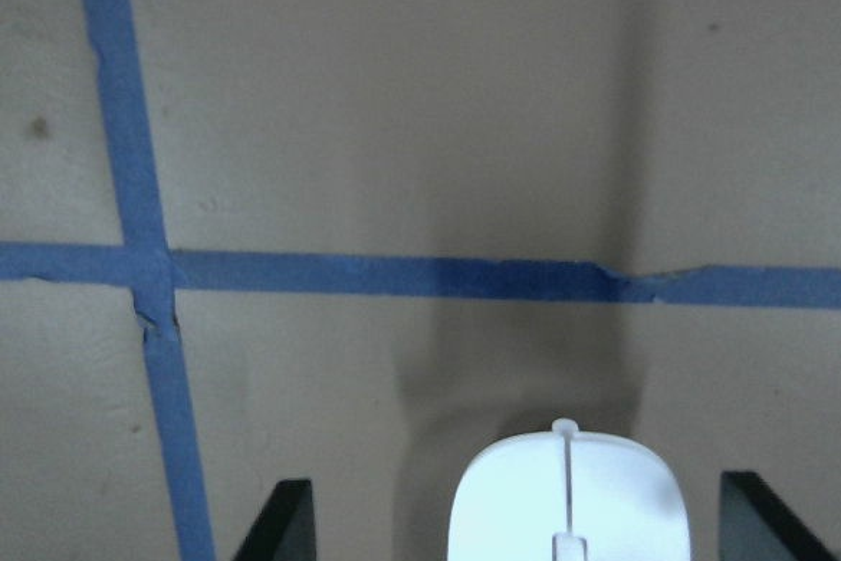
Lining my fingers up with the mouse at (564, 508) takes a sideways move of 1 cm to the right.
